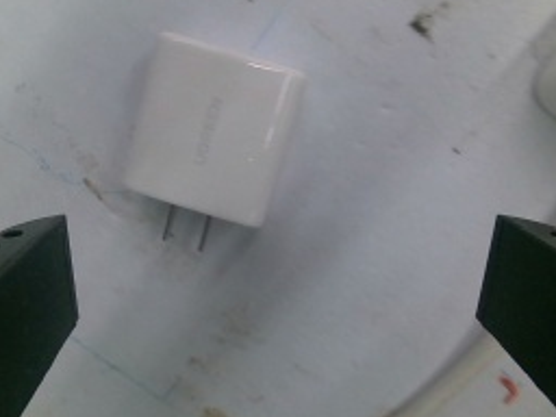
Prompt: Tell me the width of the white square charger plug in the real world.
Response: 4.5 cm

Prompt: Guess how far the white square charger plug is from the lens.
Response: 14.0 cm

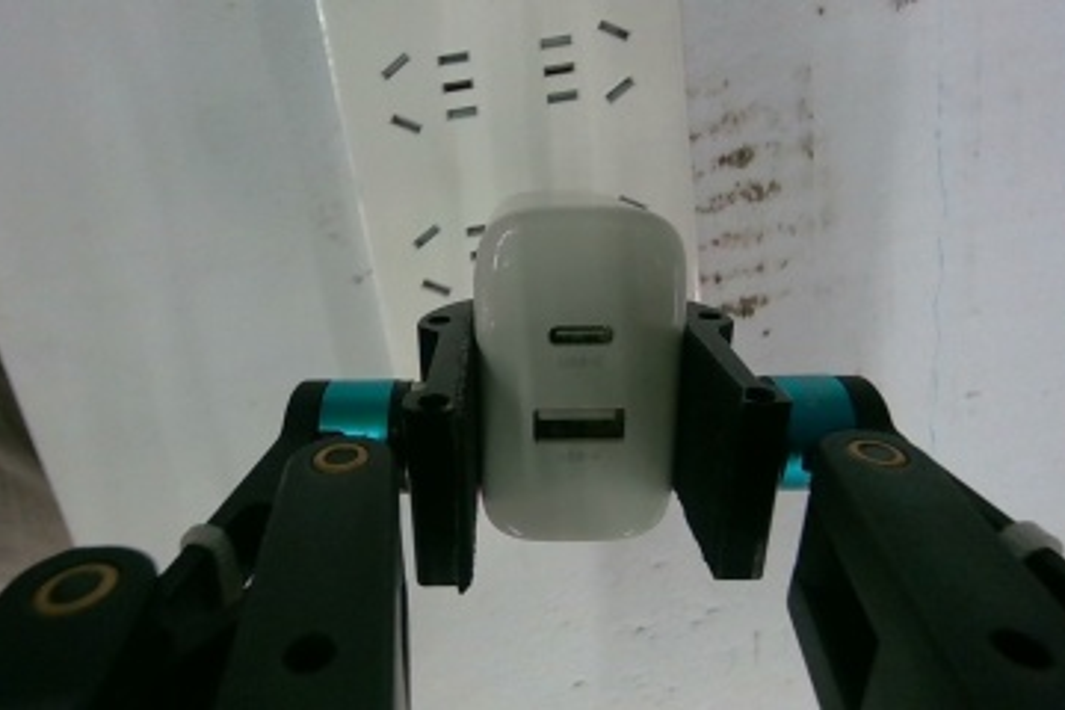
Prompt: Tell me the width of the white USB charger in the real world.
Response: 3.1 cm

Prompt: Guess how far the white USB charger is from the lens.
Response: 9.9 cm

